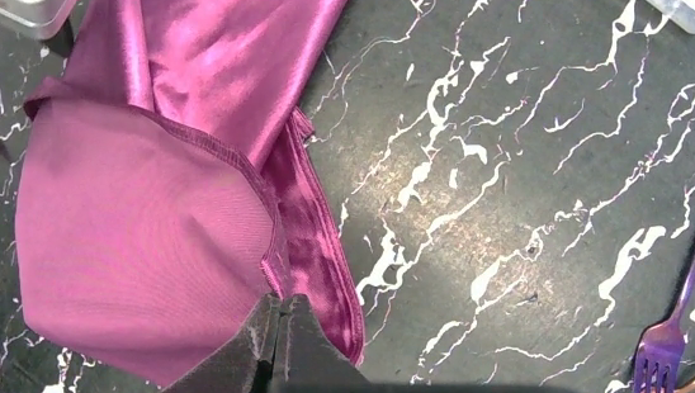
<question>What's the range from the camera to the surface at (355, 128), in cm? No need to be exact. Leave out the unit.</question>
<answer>34</answer>
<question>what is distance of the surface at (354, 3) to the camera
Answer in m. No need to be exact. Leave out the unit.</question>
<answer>0.34</answer>
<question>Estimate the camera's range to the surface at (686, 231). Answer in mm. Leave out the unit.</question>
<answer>326</answer>
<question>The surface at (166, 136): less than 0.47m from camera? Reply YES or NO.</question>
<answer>YES.</answer>
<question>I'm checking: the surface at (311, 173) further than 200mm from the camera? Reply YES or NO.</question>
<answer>YES.</answer>
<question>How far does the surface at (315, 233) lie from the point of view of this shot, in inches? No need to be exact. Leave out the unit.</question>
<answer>13</answer>
